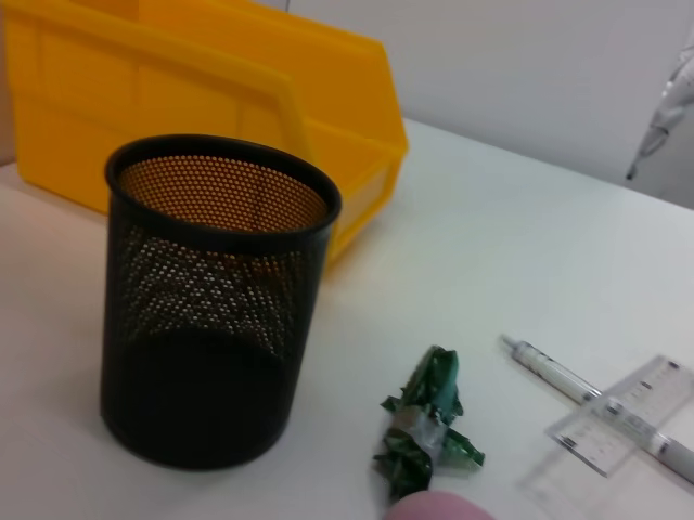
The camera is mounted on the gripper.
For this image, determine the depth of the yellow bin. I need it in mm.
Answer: Approx. 343 mm
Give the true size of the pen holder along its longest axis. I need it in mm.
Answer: Approx. 128 mm
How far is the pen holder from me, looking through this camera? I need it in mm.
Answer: Approx. 277 mm
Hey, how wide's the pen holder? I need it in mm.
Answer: Approx. 73 mm
